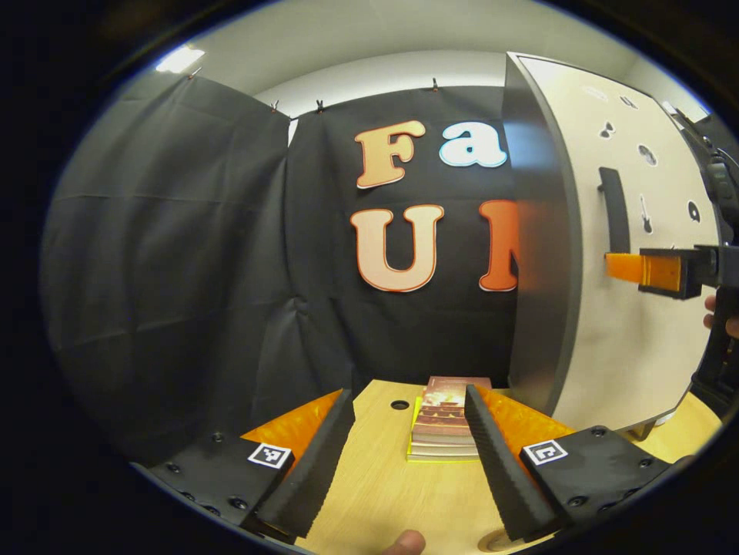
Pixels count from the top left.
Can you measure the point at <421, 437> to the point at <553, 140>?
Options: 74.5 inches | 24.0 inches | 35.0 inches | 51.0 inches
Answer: 24.0 inches
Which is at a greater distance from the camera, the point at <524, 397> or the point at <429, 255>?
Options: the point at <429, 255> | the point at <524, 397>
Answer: the point at <429, 255>
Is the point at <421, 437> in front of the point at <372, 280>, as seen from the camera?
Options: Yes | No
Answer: Yes
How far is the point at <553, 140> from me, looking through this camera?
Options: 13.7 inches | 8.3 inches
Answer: 8.3 inches
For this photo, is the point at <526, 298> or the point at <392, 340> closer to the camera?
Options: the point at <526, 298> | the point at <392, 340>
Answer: the point at <526, 298>
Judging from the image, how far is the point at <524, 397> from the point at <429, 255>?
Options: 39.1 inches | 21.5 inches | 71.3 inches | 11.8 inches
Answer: 21.5 inches
